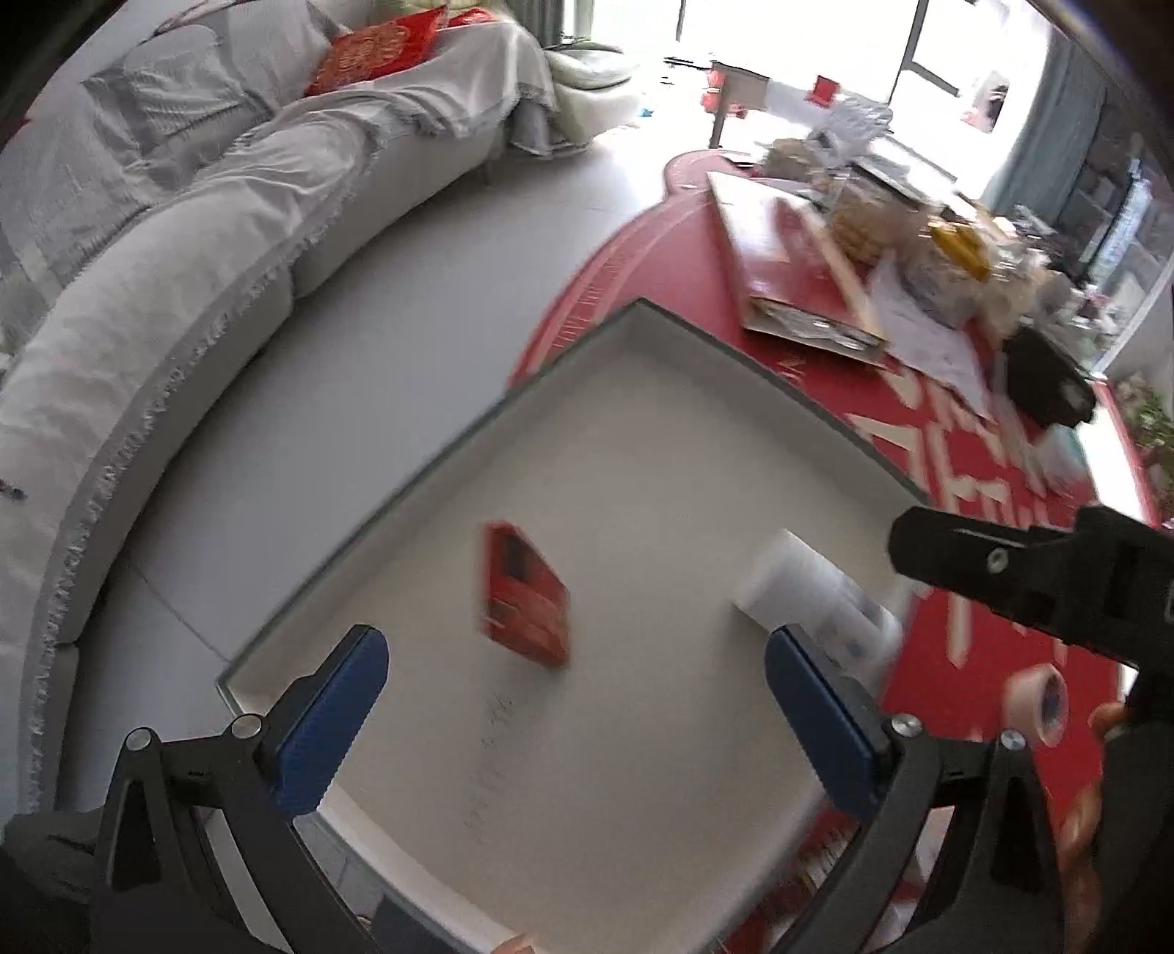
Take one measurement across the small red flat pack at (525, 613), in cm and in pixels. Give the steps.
Physical size ≈ 4.0 cm
Opposite edges: (525, 536), (525, 658)
Apparent size = 658 - 536 = 122 px
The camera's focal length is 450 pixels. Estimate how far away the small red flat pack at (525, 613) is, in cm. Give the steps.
Distance = focal length * physical size / apparent size = 450 * 4.0 / 122 = 14.8 cm
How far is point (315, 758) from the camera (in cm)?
6.5
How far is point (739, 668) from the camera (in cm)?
17.9
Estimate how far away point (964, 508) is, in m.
0.24
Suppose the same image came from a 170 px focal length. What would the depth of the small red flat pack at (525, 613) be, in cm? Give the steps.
Distance = focal length * physical size / apparent size = 170 * 4.0 / 122 = 5.6 cm
